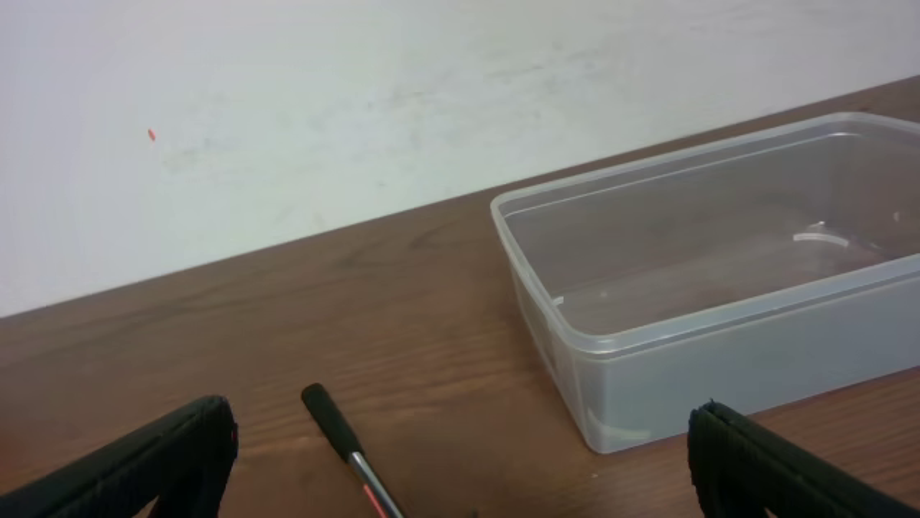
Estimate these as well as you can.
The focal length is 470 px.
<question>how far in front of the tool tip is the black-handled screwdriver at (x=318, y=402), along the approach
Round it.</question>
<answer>~19 centimeters</answer>
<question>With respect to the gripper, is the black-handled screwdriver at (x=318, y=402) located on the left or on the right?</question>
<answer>left</answer>
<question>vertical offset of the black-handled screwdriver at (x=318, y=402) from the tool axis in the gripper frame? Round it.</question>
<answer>down: 17 centimeters</answer>
